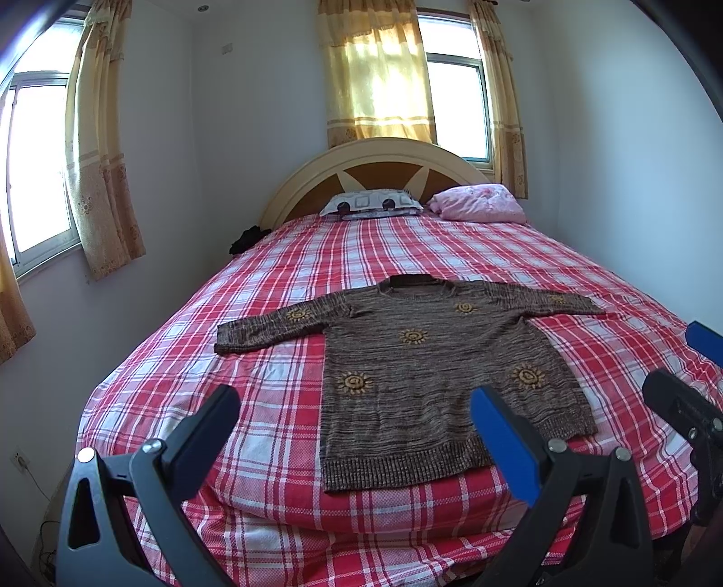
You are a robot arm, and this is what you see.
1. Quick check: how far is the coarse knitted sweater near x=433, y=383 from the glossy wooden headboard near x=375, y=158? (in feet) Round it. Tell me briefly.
Just about 6 feet.
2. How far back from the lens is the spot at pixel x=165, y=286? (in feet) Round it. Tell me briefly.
Maybe 5 feet.
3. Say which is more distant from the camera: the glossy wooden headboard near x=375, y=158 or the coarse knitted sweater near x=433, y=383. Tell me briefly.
The glossy wooden headboard is farther.
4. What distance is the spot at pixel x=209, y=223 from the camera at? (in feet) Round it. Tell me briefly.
The spot at pixel x=209, y=223 sits about 7 feet away.
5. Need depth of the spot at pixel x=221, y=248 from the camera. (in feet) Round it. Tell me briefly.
About 7 feet.
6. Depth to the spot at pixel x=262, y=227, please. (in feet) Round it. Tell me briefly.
The depth is 7 feet.
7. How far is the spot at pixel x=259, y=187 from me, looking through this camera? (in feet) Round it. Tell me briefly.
Approximately 6 feet.
